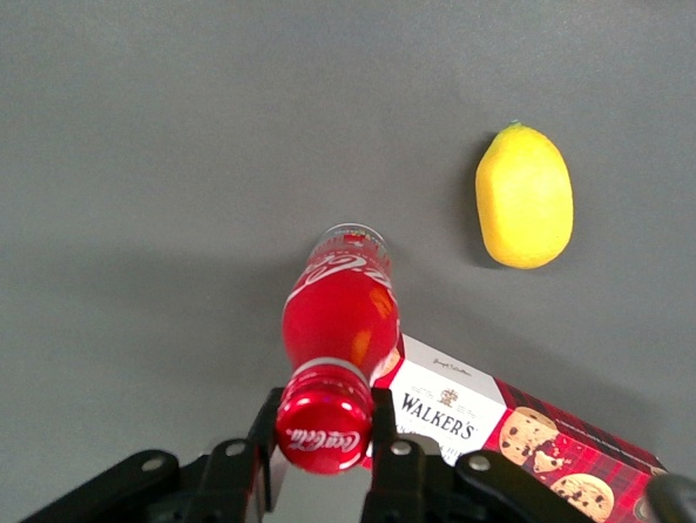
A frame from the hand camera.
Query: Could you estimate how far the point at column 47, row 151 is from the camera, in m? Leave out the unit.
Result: 0.29
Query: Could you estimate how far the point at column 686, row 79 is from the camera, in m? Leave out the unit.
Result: 0.27
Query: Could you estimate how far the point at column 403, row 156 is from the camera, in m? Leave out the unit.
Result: 0.28
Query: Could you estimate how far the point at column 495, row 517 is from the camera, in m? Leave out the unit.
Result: 0.09
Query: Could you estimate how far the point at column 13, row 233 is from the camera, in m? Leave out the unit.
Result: 0.30
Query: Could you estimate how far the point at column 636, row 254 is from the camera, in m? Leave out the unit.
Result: 0.30
